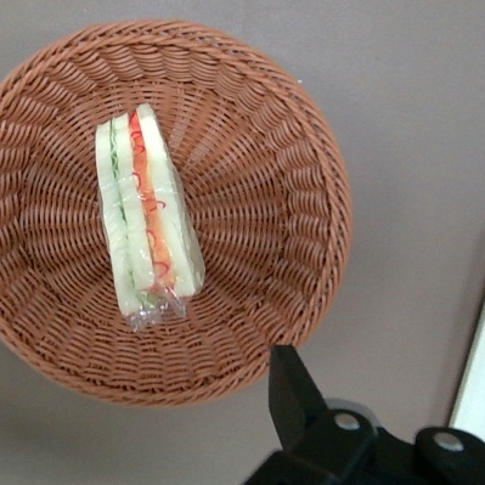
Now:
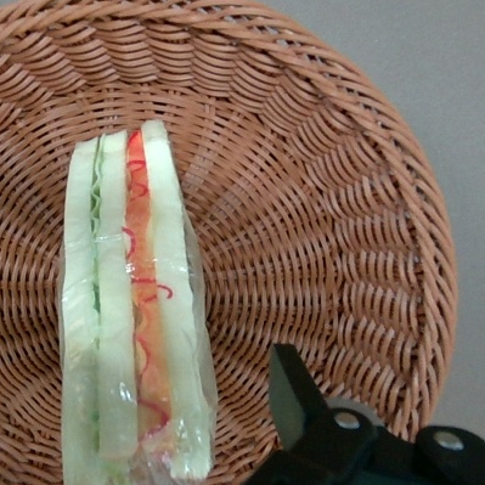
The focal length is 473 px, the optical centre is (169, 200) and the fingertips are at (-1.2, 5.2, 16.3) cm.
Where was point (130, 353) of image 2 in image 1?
[145, 238]
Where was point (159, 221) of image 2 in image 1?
[154, 165]
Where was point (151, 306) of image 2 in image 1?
[154, 213]
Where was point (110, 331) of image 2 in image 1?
[132, 227]
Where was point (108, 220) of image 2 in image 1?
[123, 169]
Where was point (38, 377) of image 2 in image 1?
[94, 284]
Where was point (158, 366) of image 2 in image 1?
[161, 243]
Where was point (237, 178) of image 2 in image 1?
[204, 133]
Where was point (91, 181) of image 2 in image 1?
[110, 148]
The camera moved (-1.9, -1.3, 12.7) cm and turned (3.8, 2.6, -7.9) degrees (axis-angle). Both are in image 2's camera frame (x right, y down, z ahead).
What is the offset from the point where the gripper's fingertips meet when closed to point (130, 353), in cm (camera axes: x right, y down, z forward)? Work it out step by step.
In image 1: (145, 238)
Lens distortion: small
Corrected for the turn = (145, 238) rotated by (-3.8, -2.6, 7.9) degrees = (116, 265)
Parallax in y = 265 - 353 = -88 px
Pixels from centre = 265 - 200 = 65 px
Depth = (focal length * move down - pixels from centre * move ahead) / parallax = (473 * (-1.3) - 65 * 12.7) / (-88) = (-614.9 - 825.5) / (-88) = -1440.4 / (-88) = 16.4 cm
Right of the camera = (x - centre x) * depth / focal length = (130 - 169) * 16.4 / 473 = -1.4 cm
Down from the camera = (y - centre y) * depth / focal length = (353 - 200) * 16.4 / 473 = 5.3 cm
From the fingertips = (right, down, depth) - fingertips = (-1.4, 5.3, 16.4) - (-1.2, 5.2, 16.3) = (-0.2, 0.1, 0.1) cm
Between the fingers? yes
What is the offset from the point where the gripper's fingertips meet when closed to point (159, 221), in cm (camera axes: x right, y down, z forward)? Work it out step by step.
In image 1: (154, 165)
Lens distortion: small
Corrected for the turn = (154, 165) rotated by (-3.8, -2.6, 7.9) degrees = (135, 193)
Parallax in y = 193 - 221 = -28 px
Pixels from centre = 193 - 200 = -7 px
Depth = (focal length * move down - pixels from centre * move ahead) / parallax = (473 * (-1.3) - (-7) * 12.7) / (-28) = (-614.9 - (-88.9)) / (-28) = -526 / (-28) = 18.8 cm
Right of the camera = (x - centre x) * depth / focal length = (159 - 169) * 18.8 / 473 = -0.4 cm
Down from the camera = (y - centre y) * depth / focal length = (221 - 200) * 18.8 / 473 = 0.8 cm
From the fingertips = (right, down, depth) - fingertips = (-0.4, 0.8, 18.8) - (-1.2, 5.2, 16.3) = (0.8, -4.4, 2.5) cm
Between the fingers? no
